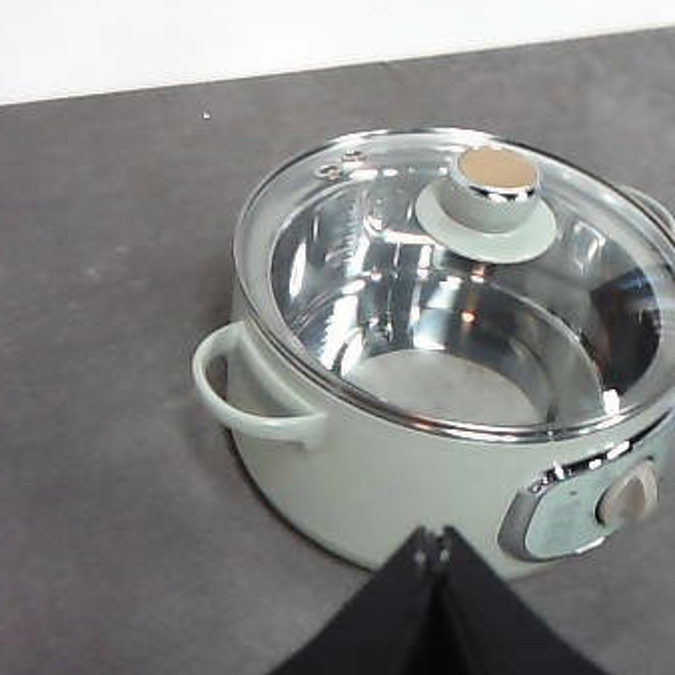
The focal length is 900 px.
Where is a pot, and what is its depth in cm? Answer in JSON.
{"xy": [456, 344], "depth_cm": 59.1}
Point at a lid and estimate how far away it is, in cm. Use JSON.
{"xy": [466, 284], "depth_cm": 57.0}
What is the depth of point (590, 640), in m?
0.479
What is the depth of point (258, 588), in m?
0.471
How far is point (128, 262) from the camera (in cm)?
63.1
